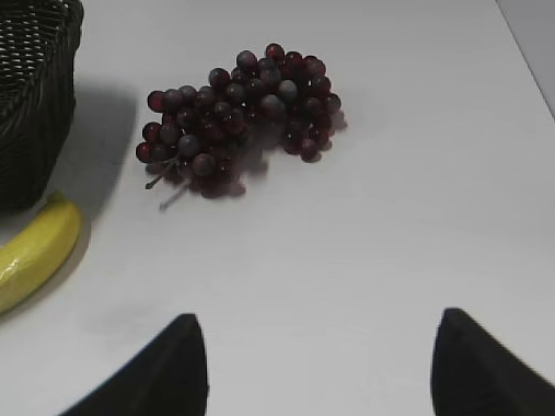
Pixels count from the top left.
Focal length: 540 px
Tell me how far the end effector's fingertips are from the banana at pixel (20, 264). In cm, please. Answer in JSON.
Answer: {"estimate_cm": 30.9}
